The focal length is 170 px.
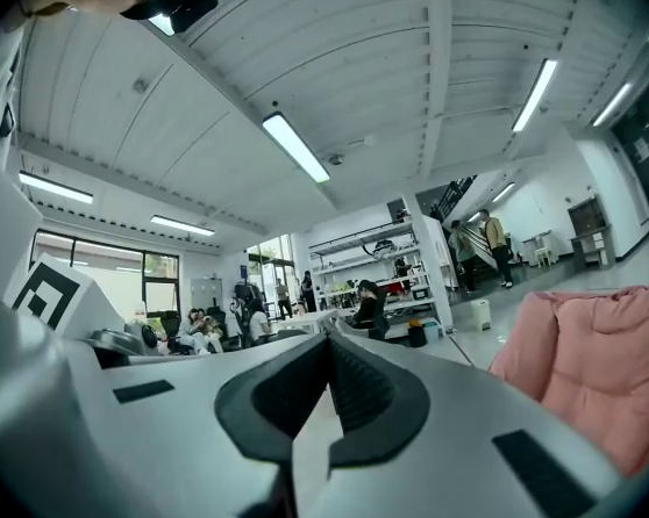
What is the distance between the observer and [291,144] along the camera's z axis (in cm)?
152.4

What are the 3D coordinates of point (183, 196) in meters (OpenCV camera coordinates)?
(-2.262, -0.965, 2.268)

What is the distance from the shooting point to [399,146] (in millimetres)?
2198

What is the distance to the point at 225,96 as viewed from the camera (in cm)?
105.3

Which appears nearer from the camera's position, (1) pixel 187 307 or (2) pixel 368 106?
(2) pixel 368 106

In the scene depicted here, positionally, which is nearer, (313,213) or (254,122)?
(254,122)

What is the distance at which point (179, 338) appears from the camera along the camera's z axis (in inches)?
97.24

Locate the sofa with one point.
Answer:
[618, 359]

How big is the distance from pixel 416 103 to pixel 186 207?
361.2 centimetres

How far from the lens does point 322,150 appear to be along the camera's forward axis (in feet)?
6.944

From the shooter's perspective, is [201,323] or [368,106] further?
[201,323]

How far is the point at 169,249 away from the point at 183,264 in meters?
0.617

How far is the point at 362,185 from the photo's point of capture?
3057 millimetres

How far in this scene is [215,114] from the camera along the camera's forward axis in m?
1.243

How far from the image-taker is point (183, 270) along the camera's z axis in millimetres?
3592

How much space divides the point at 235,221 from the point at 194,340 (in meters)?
2.403

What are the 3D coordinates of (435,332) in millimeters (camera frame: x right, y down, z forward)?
(1531, 1041, 2118)

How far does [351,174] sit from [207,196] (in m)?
2.410
